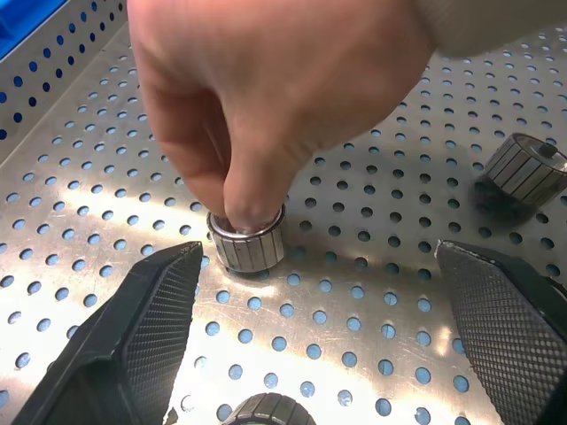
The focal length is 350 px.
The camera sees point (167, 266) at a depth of 3.1in.
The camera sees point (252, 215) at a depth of 4.6in.
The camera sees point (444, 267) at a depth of 3.9in.
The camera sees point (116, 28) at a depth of 11.3in.
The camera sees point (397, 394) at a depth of 5.9in.
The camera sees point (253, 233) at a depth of 6.0in.
